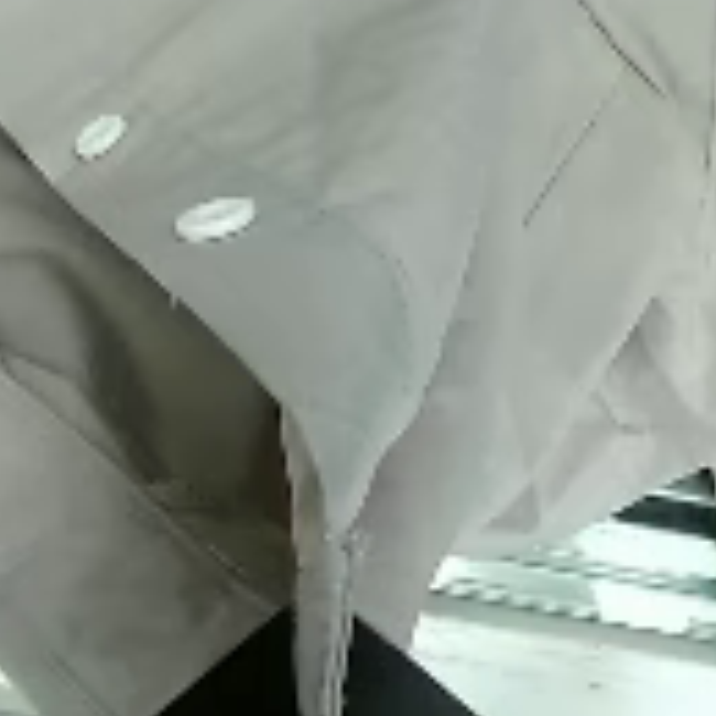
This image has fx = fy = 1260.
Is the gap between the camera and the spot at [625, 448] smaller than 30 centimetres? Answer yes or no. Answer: no
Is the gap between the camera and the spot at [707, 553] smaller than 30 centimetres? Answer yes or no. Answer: no
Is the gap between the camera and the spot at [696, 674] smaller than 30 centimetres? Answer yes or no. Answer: no
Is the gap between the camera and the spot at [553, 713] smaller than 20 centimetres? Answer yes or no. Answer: no
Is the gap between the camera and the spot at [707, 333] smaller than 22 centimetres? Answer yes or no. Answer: no
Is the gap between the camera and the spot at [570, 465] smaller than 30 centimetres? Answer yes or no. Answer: no
